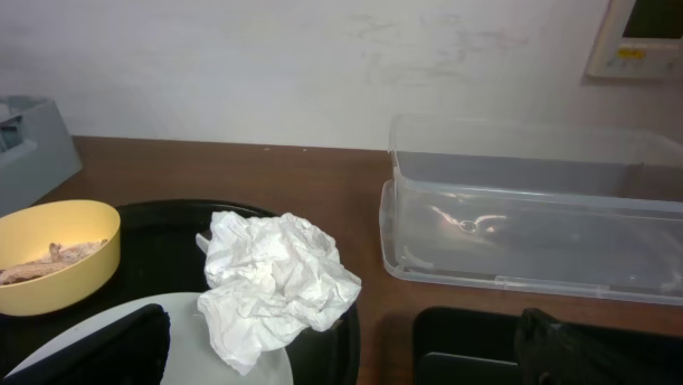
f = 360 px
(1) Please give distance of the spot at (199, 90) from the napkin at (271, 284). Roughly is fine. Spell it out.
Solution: Forty-three centimetres.
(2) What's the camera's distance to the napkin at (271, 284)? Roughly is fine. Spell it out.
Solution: Twenty-eight centimetres.
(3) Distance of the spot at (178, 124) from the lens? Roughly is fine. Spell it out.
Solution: Sixty-two centimetres.
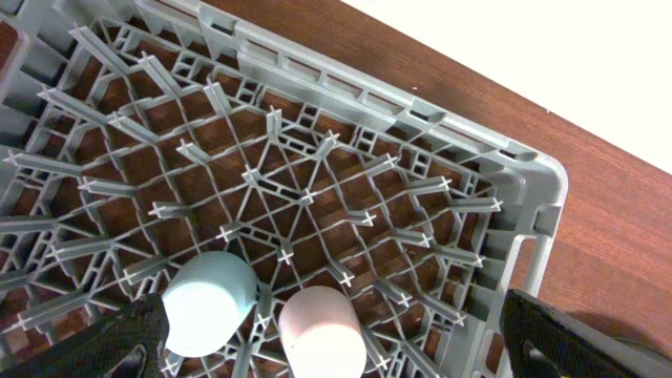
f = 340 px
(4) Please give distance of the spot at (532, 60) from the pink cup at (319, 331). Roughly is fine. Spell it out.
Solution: Forty-one centimetres.
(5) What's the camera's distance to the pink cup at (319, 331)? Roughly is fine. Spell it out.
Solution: Twenty-six centimetres.
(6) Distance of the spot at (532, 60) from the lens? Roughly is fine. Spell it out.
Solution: Forty-two centimetres.
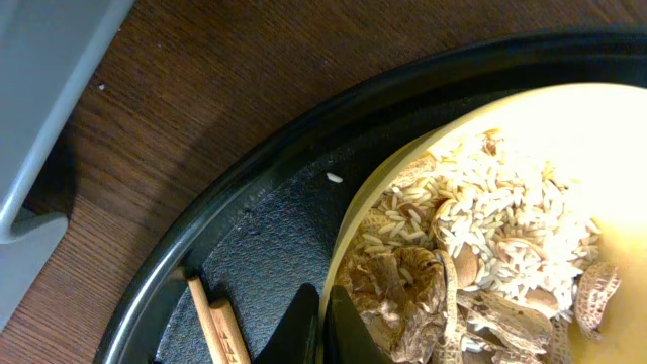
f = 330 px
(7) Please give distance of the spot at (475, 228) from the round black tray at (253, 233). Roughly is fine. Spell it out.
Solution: Eight centimetres.
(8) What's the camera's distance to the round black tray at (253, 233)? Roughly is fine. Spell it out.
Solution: Twelve centimetres.
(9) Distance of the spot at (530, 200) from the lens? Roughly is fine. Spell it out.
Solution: Ten centimetres.
